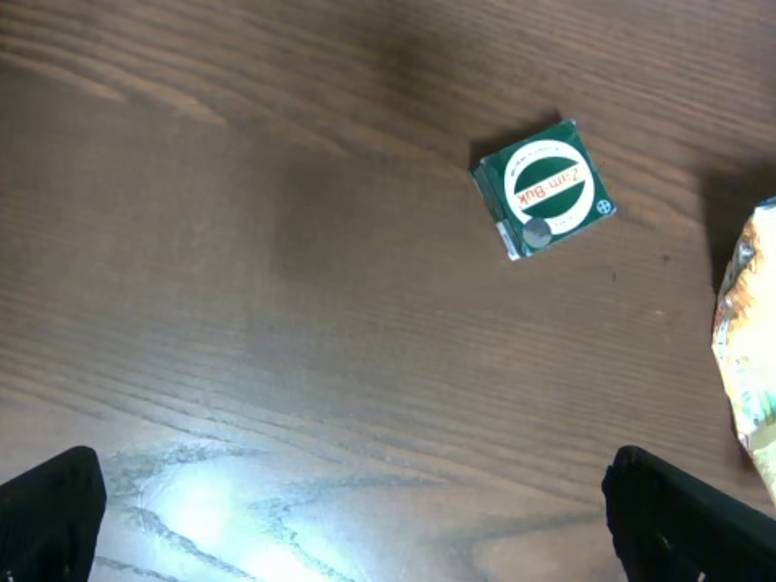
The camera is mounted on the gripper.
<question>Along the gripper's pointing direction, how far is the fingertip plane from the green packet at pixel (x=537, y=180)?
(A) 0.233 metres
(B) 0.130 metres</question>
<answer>(A)</answer>
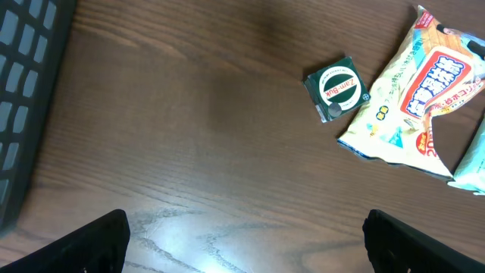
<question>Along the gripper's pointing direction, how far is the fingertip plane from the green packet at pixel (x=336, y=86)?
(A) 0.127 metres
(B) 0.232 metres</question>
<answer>(B)</answer>
